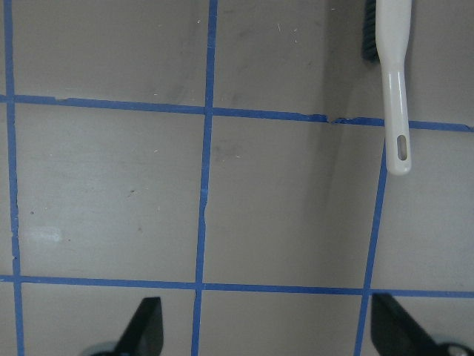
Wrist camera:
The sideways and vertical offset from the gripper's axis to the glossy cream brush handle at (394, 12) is 15 centimetres to the right and 21 centimetres up.
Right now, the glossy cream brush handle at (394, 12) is 35 centimetres from the gripper tips.
